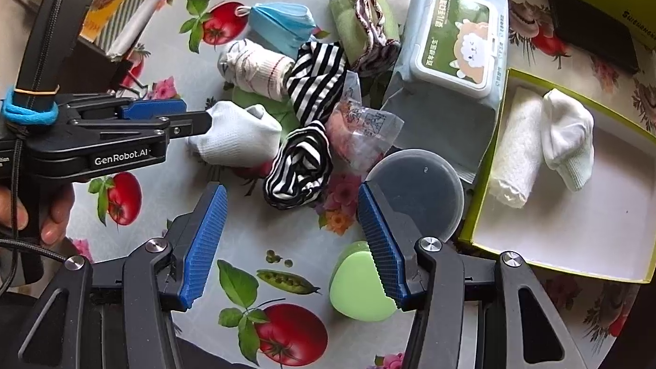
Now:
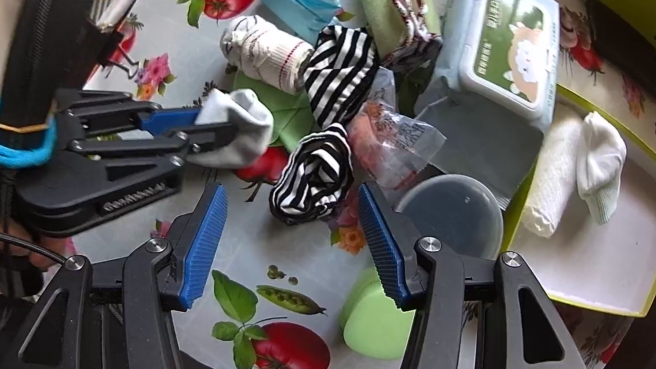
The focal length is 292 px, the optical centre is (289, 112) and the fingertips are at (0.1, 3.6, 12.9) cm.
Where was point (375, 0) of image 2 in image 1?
[344, 18]
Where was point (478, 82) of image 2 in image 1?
[427, 72]
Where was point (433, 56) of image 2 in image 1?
[395, 59]
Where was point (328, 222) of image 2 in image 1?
[315, 208]
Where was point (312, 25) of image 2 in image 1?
[293, 43]
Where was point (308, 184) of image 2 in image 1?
[295, 172]
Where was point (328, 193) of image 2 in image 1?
[312, 179]
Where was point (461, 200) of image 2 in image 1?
[421, 171]
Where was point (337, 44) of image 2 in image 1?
[313, 56]
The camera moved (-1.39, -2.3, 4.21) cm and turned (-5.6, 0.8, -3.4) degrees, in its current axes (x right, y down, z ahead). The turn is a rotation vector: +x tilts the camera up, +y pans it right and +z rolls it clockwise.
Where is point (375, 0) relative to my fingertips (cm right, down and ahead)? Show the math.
In image 1: (344, 18)
Lens distortion: too large to triangulate
Depth by eye: about 21.7 cm
Right of the camera: about 7.0 cm
Down from the camera: about -9.1 cm
From the fingertips = (right, down, depth) - fingertips = (7.0, -9.1, 21.7) - (0.1, 3.6, 12.9) = (6.9, -12.7, 8.8) cm
Would closing now pinch that exact spot? no
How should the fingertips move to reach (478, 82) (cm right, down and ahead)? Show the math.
In image 1: (427, 72)
Lens distortion: too large to triangulate
Depth by eye: about 14.3 cm
Right of the camera: about 11.0 cm
Down from the camera: about -1.7 cm
From the fingertips = (right, down, depth) - fingertips = (11.0, -1.7, 14.3) - (0.1, 3.6, 12.9) = (10.9, -5.3, 1.4) cm
Would closing now pinch that exact spot? no
